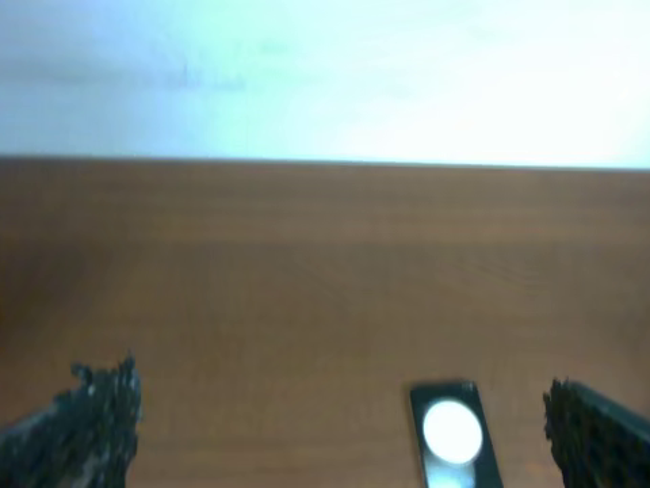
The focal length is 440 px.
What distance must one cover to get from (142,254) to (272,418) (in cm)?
25.6

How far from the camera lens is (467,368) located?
459 mm

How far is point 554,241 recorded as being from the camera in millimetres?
566

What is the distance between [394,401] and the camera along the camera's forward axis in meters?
0.44

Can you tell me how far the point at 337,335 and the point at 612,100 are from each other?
0.48 metres

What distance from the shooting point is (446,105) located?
0.57 m

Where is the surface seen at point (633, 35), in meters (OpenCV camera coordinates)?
(0.366, -0.247, 0.495)

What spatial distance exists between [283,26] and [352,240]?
0.26 m

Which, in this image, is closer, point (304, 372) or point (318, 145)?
point (304, 372)

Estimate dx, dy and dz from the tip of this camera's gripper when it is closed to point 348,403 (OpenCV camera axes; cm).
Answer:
(1.9, 12.4, 34.0)

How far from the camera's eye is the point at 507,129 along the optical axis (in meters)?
0.60

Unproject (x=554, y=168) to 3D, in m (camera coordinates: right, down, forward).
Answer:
(0.354, -0.116, 0.654)

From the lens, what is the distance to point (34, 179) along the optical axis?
0.61 metres

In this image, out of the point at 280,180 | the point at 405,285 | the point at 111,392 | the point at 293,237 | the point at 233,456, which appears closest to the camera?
the point at 111,392

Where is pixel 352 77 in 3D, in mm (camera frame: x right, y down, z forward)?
(35, -206, 544)

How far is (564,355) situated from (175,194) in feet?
1.70

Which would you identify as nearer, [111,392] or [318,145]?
[111,392]

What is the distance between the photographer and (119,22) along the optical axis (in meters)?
0.49

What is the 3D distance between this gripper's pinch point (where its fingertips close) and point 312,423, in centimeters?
35.6

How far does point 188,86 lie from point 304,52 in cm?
15.0

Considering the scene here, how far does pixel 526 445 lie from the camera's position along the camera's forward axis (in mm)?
412

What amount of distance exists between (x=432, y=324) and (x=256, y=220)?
0.26 m

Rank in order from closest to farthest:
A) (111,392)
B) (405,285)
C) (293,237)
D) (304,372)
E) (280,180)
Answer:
(111,392) → (304,372) → (405,285) → (293,237) → (280,180)

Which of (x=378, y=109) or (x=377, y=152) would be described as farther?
(x=377, y=152)

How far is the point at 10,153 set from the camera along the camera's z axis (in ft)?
2.09

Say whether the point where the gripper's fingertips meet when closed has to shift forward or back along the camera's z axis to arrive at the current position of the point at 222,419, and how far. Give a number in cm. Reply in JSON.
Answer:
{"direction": "forward", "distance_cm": 33.0}

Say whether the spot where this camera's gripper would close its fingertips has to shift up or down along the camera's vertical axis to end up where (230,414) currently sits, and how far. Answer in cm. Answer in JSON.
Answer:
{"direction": "down", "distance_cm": 12.9}
